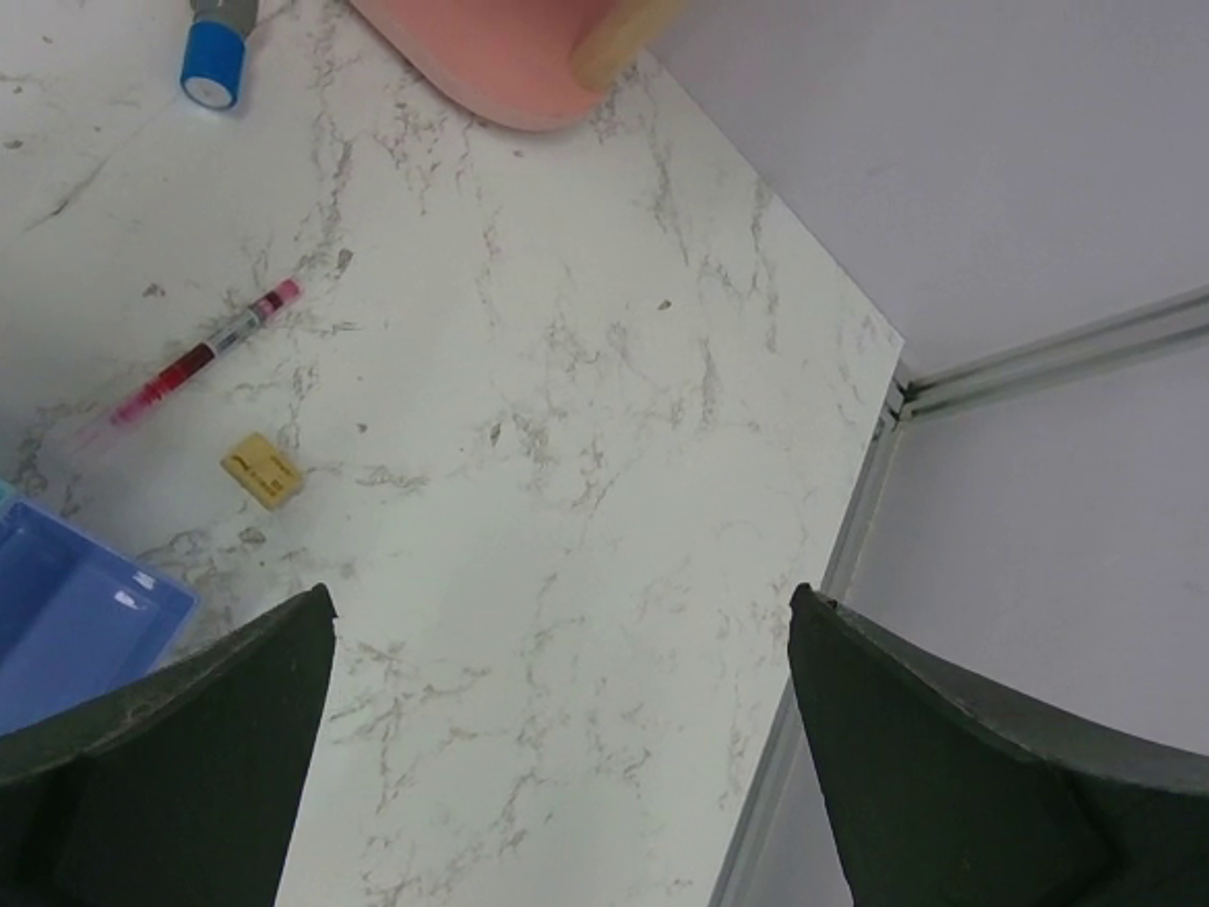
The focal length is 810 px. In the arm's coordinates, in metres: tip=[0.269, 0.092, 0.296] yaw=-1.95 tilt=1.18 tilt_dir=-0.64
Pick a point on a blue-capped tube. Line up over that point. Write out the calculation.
Blue-capped tube: at (218, 50)
Spot straight below the gripper: (245, 665)
Offset right in the image ≈ -0.046 m
Offset up in the image ≈ 0.299 m
Image right, in the arm's axes = (cos(yaw), sin(yaw)) = (cos(-1.95), sin(-1.95)) = (-0.370, -0.929)
Image up, in the arm's axes = (-sin(yaw), cos(yaw)) = (0.929, -0.370)
Move = offset right × image right + offset up × image up = -0.046 × (-0.370, -0.929) + 0.299 × (0.929, -0.370) = (0.295, -0.068) m
Target = tip + move = (0.269, 0.092) + (0.295, -0.068) = (0.564, 0.024) m
Length of the move = √(0.295² + (-0.068)²) = 0.303 m
Lined up before moving (within 0.02 m)? 0.303 ≥ 0.02, so no
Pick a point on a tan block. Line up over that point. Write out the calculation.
Tan block: at (259, 470)
Spot straight below the gripper: (245, 665)
Offset right in the image ≈ -0.004 m
Offset up in the image ≈ 0.092 m
Image right, in the arm's axes = (cos(yaw), sin(yaw)) = (cos(-1.95), sin(-1.95)) = (-0.370, -0.929)
Image up, in the arm's axes = (-sin(yaw), cos(yaw)) = (0.929, -0.370)
Move = offset right × image right + offset up × image up = -0.004 × (-0.370, -0.929) + 0.092 × (0.929, -0.370) = (0.087, -0.030) m
Target = tip + move = (0.269, 0.092) + (0.087, -0.030) = (0.356, 0.062) m
Length of the move = √(0.087² + (-0.030)²) = 0.092 m
Lined up before moving (within 0.02 m)? 0.092 ≥ 0.02, so no
